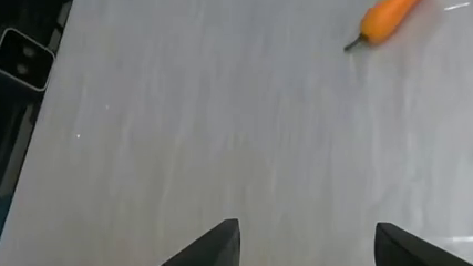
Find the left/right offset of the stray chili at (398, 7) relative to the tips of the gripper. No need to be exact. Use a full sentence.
Taken left-right from the claw, the stray chili at (398, 7) is located 6 cm to the right.

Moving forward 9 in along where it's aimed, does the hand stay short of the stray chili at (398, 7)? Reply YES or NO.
NO

